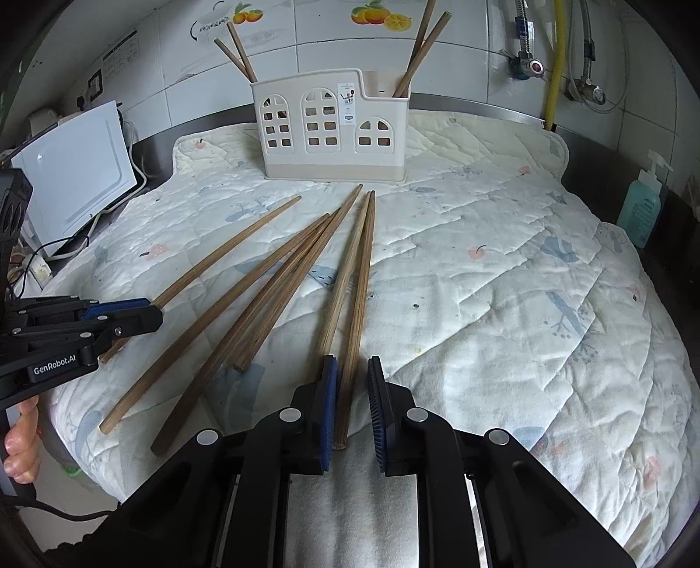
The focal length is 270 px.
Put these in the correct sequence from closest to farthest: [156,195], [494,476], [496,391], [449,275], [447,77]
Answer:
1. [494,476]
2. [496,391]
3. [449,275]
4. [447,77]
5. [156,195]

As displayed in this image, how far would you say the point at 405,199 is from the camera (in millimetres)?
263

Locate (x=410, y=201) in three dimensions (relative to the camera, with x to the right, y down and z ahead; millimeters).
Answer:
(63, -99, 260)

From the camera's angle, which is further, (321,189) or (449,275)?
(321,189)

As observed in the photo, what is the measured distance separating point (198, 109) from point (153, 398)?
588 millimetres

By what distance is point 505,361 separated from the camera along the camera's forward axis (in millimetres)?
122

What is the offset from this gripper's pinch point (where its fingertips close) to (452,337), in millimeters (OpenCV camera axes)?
(54, -15, 7)

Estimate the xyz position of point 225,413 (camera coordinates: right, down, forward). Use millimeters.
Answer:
(-59, 55, 110)

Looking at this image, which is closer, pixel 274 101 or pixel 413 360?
pixel 413 360

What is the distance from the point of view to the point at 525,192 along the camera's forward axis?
11.63 inches

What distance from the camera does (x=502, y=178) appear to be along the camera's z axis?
0.33 metres

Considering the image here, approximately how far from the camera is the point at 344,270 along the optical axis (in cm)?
17.7

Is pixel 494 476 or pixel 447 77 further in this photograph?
pixel 447 77

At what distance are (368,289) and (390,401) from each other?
0.300 ft

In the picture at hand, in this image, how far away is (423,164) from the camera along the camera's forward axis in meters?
0.36

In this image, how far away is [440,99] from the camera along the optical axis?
1.119ft

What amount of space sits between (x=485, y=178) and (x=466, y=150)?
0.08m

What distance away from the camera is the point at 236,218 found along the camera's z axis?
9.95 inches

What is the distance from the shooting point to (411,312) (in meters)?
0.15

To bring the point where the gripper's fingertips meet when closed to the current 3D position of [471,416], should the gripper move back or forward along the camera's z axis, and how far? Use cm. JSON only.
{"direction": "back", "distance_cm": 2.6}

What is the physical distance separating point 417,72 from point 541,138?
0.788ft

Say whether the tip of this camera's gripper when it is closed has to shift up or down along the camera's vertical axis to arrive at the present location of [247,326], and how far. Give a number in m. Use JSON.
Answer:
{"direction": "up", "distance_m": 0.020}

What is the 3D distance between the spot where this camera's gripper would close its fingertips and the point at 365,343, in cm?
1.7

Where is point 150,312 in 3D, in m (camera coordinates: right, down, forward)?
(-0.133, 0.010, 0.145)

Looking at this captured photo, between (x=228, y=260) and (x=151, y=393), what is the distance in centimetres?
12.1

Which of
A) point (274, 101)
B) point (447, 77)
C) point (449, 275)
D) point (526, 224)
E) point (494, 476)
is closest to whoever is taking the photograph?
point (494, 476)

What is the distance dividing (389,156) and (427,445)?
0.30 metres
